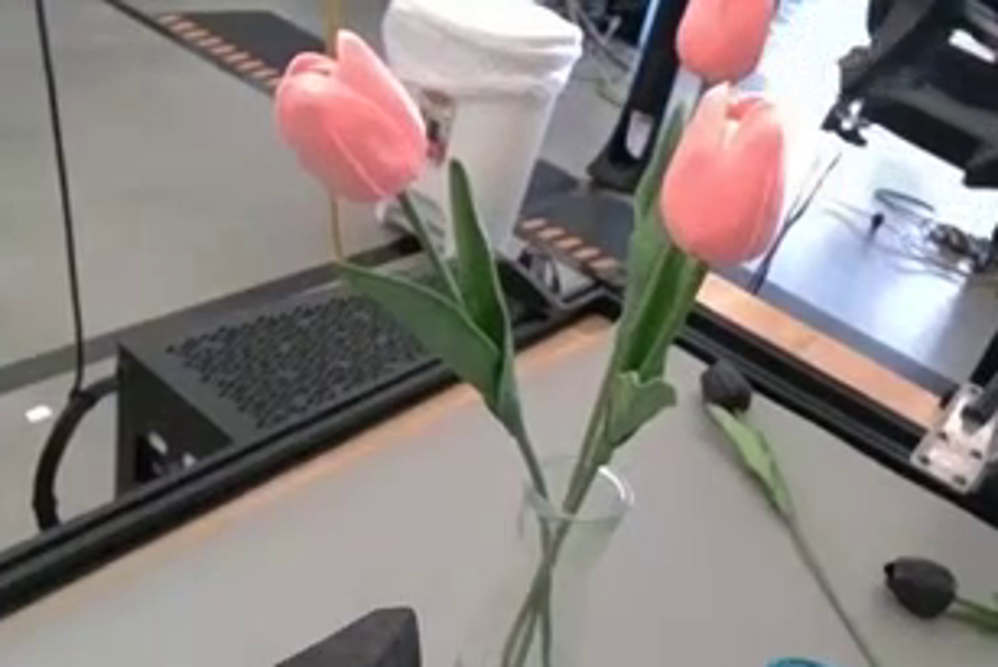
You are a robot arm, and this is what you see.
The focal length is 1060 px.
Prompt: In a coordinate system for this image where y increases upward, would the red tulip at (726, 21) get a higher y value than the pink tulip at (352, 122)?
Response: Yes

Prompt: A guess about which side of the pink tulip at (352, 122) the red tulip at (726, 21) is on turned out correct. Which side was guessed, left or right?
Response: Right

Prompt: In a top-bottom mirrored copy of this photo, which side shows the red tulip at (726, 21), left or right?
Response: Right

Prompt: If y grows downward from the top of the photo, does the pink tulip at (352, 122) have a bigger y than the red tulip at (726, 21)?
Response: Yes

